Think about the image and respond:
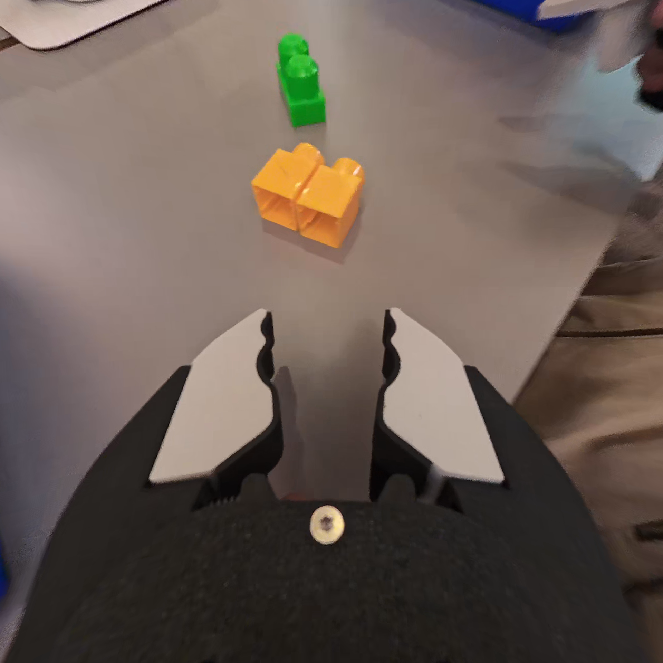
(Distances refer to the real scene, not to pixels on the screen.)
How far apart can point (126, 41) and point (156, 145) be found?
0.177m

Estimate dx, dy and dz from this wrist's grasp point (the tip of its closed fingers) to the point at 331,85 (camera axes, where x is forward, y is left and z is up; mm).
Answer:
(132, -1, 234)

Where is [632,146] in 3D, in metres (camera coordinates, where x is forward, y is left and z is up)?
(0.242, -0.263, 0.161)

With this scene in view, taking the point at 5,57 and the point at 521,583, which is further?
the point at 5,57

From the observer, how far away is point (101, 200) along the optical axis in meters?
0.222

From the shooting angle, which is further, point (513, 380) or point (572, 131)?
point (572, 131)

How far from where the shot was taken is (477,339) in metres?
0.179

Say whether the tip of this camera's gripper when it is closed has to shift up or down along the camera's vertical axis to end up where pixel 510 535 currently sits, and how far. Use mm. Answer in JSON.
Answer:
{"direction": "down", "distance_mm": 47}

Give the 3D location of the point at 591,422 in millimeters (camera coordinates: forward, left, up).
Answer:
(189, -176, -62)

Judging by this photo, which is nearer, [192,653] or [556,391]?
[192,653]

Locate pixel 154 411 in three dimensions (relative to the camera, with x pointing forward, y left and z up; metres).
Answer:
(0.075, 0.048, -0.021)

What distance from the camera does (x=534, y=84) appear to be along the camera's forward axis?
0.903ft

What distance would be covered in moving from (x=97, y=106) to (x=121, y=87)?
0.032 metres

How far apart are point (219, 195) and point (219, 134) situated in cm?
7.3

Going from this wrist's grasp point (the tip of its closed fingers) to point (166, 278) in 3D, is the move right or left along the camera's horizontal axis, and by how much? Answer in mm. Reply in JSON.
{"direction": "left", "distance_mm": 115}

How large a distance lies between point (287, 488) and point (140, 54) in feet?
1.444

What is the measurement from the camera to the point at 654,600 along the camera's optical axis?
0.139 meters

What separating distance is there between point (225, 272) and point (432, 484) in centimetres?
18.3

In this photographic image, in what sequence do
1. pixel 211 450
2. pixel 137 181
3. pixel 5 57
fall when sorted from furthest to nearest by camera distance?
pixel 5 57 > pixel 137 181 > pixel 211 450

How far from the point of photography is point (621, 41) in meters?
0.174

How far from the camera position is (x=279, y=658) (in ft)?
0.119

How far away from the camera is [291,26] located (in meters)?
0.314

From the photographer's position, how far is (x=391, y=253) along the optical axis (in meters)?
0.204

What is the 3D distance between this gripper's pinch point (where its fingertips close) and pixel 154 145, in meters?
0.240

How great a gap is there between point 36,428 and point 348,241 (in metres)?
0.226

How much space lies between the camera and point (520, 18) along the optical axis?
1.046ft

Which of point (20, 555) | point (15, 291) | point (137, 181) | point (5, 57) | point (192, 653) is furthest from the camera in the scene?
point (5, 57)
